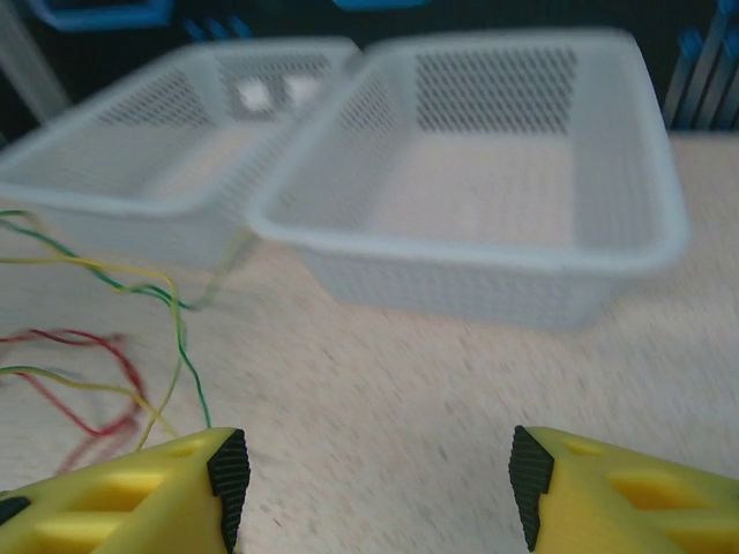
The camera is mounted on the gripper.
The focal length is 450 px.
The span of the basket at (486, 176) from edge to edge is 0.263 metres.
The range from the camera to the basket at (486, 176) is 0.470 metres.
